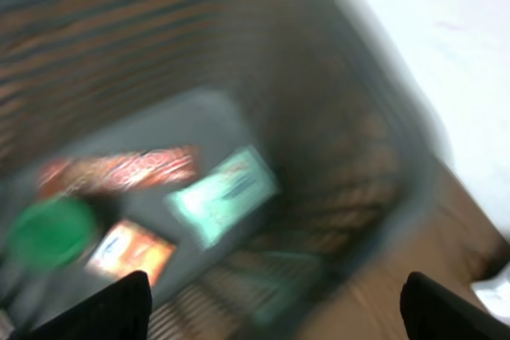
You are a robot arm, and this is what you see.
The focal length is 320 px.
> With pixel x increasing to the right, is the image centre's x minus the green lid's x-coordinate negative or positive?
positive
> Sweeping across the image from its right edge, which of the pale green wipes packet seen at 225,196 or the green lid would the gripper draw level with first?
the pale green wipes packet
